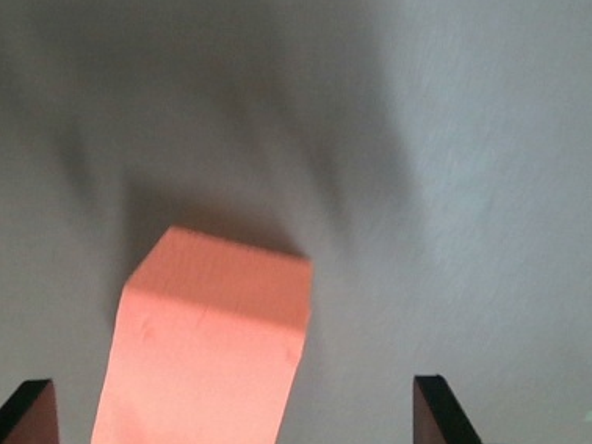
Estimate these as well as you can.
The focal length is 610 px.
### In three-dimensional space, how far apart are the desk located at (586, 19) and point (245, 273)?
5.8 inches

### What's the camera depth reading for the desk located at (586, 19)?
8.1 inches

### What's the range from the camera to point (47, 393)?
5.8 inches

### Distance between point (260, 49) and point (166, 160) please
2.2 inches

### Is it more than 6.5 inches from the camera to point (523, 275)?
yes

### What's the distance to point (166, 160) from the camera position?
9.0 inches

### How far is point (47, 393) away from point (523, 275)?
6.7 inches

